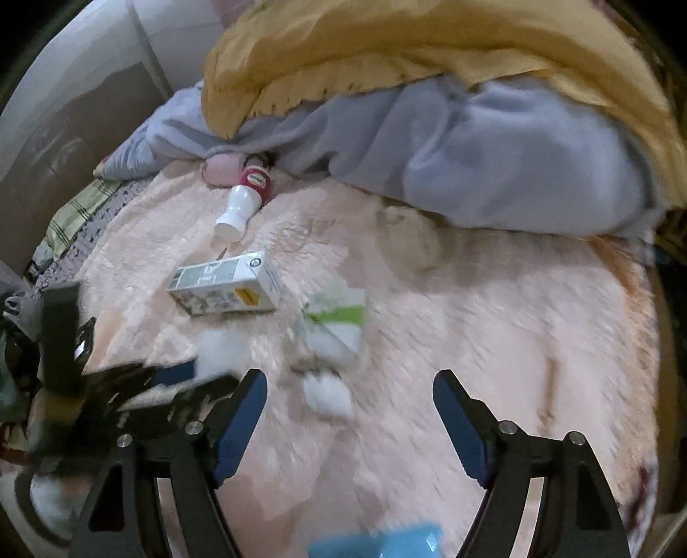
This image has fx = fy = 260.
in the picture how much farther away the point at (339, 98) is than the point at (433, 503)
85 millimeters
distance camera the point at (461, 307)
195 millimeters
Could you estimate how far the point at (293, 446) is from the camera?
177 millimeters
i need the depth for the point at (340, 492)
149 millimeters
